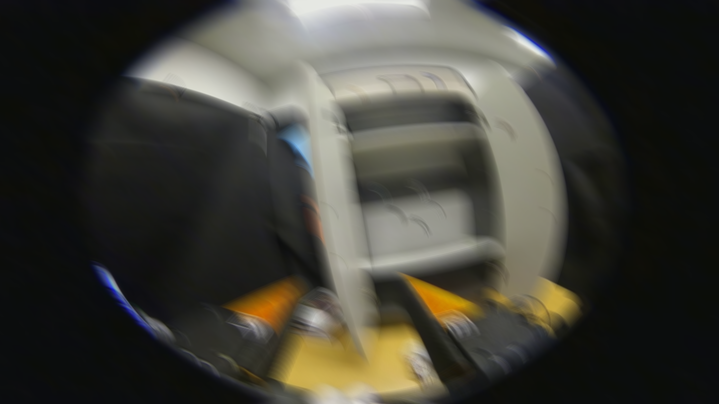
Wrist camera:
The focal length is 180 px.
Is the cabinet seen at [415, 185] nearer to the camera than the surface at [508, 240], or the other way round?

surface at [508, 240]

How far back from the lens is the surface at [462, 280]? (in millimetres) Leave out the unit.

554

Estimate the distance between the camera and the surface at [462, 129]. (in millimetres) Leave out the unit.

474

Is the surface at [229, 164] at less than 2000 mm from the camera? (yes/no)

yes

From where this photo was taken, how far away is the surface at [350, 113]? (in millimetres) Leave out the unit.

566

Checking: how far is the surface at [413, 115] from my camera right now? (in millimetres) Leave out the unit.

628

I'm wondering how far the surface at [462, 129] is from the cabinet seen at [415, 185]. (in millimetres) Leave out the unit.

327

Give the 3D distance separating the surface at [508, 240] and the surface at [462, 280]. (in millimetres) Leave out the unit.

271

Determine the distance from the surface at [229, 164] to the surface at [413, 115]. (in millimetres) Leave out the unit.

925

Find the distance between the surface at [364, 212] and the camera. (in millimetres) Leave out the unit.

740

